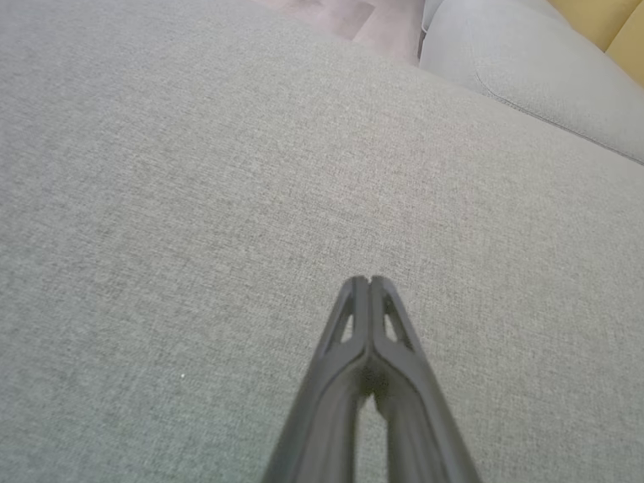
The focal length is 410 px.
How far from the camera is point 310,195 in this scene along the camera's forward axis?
0.21 meters

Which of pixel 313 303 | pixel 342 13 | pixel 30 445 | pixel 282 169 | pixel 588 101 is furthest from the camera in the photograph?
pixel 342 13

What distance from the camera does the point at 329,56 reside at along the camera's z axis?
0.35 metres

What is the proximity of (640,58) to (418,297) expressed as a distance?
1.46 m

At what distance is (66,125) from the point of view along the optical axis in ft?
0.68

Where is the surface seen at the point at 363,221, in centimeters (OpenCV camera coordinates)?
(2.1, -1.0, 21.0)

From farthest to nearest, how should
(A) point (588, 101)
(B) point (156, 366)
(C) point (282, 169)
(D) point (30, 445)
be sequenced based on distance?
(A) point (588, 101), (C) point (282, 169), (B) point (156, 366), (D) point (30, 445)

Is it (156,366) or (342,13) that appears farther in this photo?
(342,13)

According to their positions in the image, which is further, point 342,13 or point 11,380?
point 342,13

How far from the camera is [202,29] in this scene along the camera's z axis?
32.4 centimetres

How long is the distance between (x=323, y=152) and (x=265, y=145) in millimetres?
33

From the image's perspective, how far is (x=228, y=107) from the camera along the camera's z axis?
0.25 meters

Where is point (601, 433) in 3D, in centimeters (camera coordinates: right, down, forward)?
(12.1, 8.4, 16.3)

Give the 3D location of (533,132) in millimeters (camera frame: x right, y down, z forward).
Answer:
(195, -101, 363)

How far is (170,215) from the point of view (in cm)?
18.4

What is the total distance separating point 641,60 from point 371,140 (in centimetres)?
136.9

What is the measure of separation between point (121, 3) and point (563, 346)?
37.8 cm

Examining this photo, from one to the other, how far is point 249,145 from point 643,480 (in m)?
0.24

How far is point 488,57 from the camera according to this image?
69.5cm

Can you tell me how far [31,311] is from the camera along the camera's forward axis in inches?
5.81

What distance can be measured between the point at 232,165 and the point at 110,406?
0.12 metres

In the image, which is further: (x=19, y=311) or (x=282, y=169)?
(x=282, y=169)

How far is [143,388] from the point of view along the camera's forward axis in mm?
141
